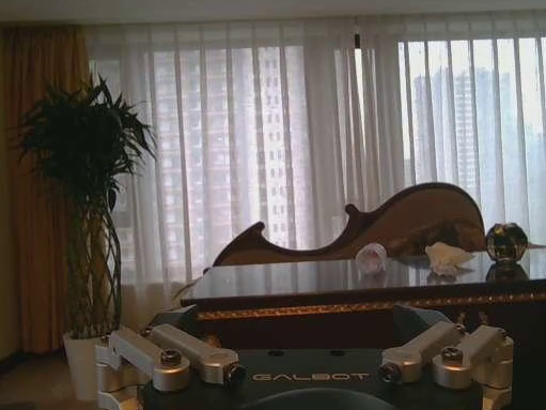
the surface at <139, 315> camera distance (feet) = 10.1
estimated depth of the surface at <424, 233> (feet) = 7.5
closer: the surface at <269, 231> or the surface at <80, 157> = surface at <80, 157>
